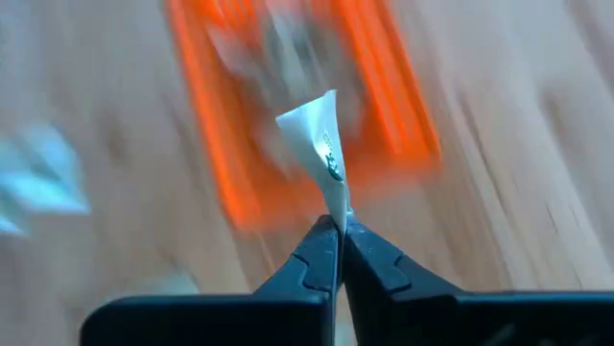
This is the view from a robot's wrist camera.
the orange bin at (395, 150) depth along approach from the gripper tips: 10 cm
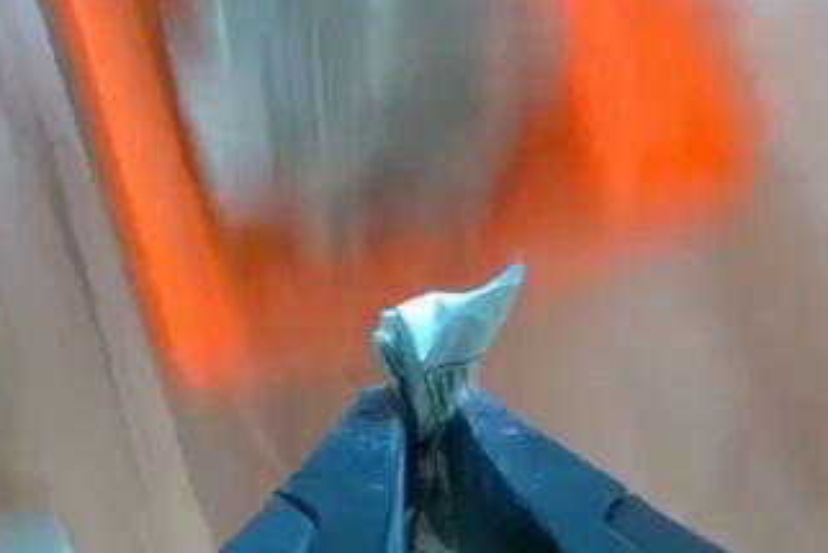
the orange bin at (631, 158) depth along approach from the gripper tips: 10 cm
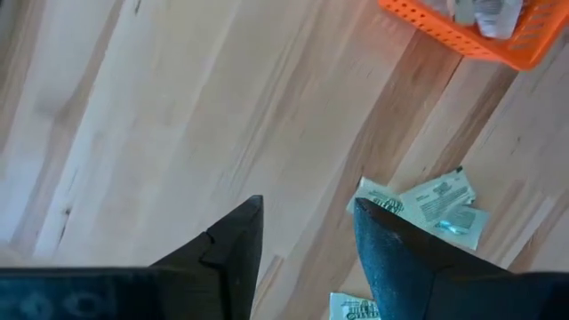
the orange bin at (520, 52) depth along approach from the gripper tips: 10 cm
